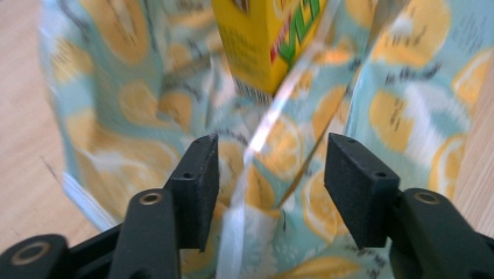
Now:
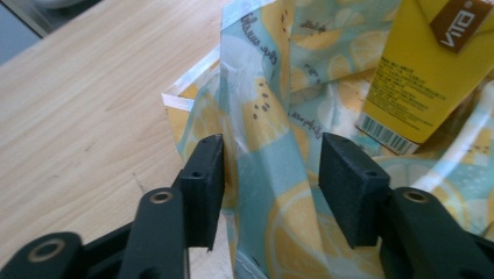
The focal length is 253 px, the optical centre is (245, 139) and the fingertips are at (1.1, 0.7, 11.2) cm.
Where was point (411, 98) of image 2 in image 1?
[247, 55]
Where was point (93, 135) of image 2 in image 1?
[2, 127]
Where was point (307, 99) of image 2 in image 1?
[196, 72]
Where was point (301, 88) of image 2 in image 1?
[186, 63]
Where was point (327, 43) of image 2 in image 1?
[205, 20]
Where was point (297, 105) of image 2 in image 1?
[188, 77]
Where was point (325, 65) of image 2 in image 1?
[204, 40]
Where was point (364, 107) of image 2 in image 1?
[230, 70]
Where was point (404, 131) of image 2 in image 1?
[258, 85]
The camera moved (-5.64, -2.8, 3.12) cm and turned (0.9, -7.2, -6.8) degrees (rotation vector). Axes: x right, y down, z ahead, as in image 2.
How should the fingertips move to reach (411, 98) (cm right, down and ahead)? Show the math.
Match in image 1: (247, 55)
Lens distortion: small
Corrected for the turn = (247, 55) rotated by (-0.9, 7.2, 6.8) degrees = (289, 61)
Shift in x = 289 - 411 = -122 px
Pixels from centre = 289 - 245 = 44 px
Depth = (focal length * move right - pixels from centre * move ahead) / shift = (253 * (-5.64) - 44 * 3.12) / (-122) = (-1426.92 - 137.28) / (-122) = -1564.2 / (-122) = 12.8 cm
Right of the camera = (x - centre x) * depth / focal length = (411 - 245) * 12.8 / 253 = 8.4 cm
Down from the camera = (y - centre y) * depth / focal length = (98 - 139) * 12.8 / 253 = -2.1 cm
From the fingertips = (right, down, depth) - fingertips = (8.4, -2.1, 12.8) - (1.1, 0.7, 11.2) = (7.3, -2.8, 1.6) cm
Between the fingers? no
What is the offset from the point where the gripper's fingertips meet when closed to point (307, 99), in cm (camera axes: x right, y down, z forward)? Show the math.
Match in image 1: (196, 72)
Lens distortion: small
Corrected for the turn = (196, 72) rotated by (-0.9, 7.2, 6.8) degrees = (236, 74)
Shift in x = 236 - 307 = -71 px
Pixels from centre = 236 - 245 = -9 px
Depth = (focal length * move right - pixels from centre * move ahead) / shift = (253 * (-5.64) - (-9) * 3.12) / (-71) = (-1426.92 - (-28.08)) / (-71) = -1398.84 / (-71) = 19.7 cm
Right of the camera = (x - centre x) * depth / focal length = (307 - 245) * 19.7 / 253 = 4.8 cm
Down from the camera = (y - centre y) * depth / focal length = (99 - 139) * 19.7 / 253 = -3.1 cm
From the fingertips = (right, down, depth) - fingertips = (4.8, -3.1, 19.7) - (1.1, 0.7, 11.2) = (3.7, -3.8, 8.5) cm
Between the fingers? no
